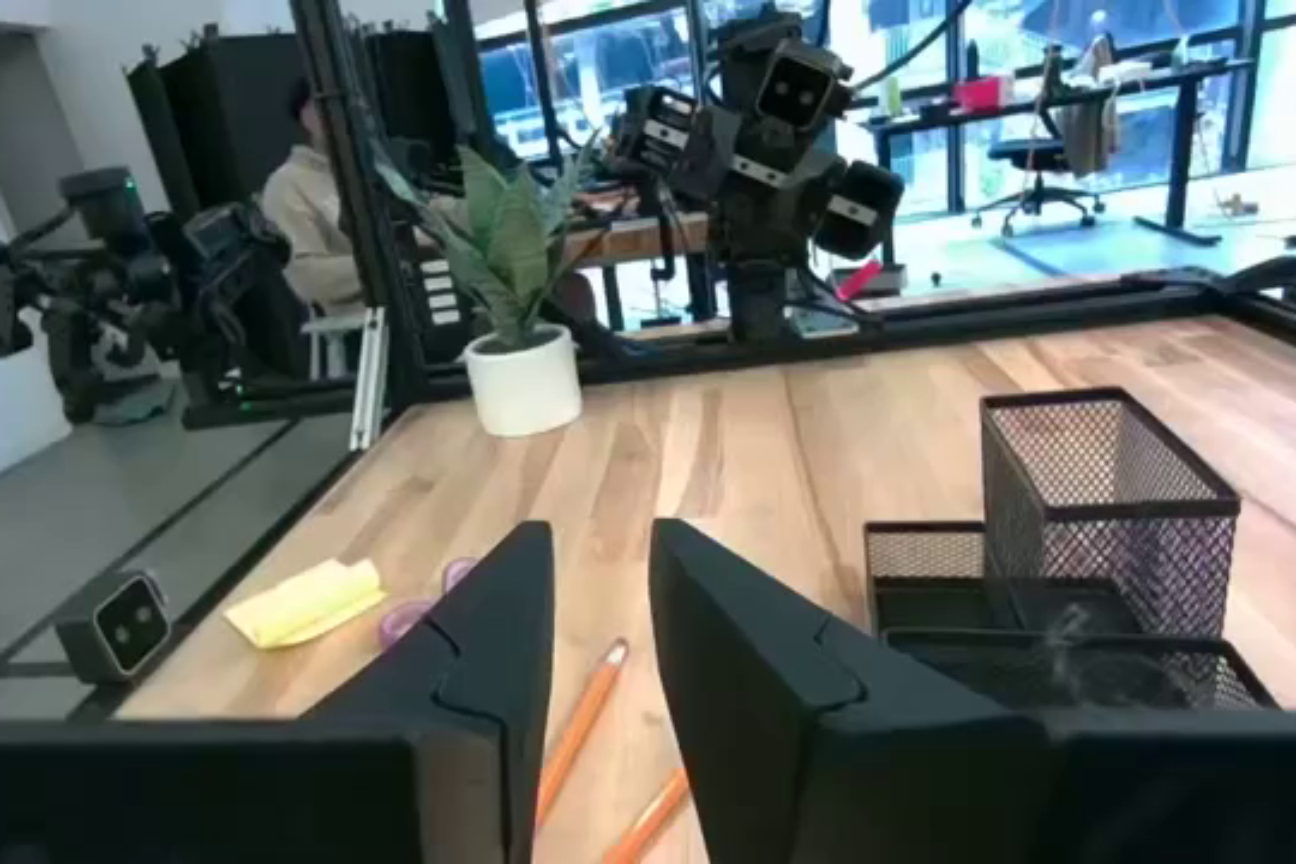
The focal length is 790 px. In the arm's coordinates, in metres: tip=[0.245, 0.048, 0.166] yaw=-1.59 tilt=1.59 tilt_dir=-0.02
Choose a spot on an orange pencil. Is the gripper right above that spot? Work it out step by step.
Orange pencil: at (584, 716)
Spot straight below the gripper: below the picture
Error right in the picture ≈ -0.032 m
Error up in the picture ≈ 0.183 m
Picture right, in the arm's axes = (cos(yaw), sin(yaw)) = (cos(-1.59), sin(-1.59)) = (-0.019, -1.000)
Picture up, in the arm's axes = (-sin(yaw), cos(yaw)) = (1.000, -0.019)
Move = error right * picture right + error up * picture up = -0.032 * (-0.019, -1.000) + 0.183 * (1.000, -0.019) = (0.184, 0.029) m
New position = tip + move = (0.245, 0.048) + (0.184, 0.029) = (0.429, 0.077) m
Length of the move = sqrt(0.184^2 + 0.029^2) = 0.186 m
Lined up (within 0.02 m)? 0.186 >= 0.02, so no
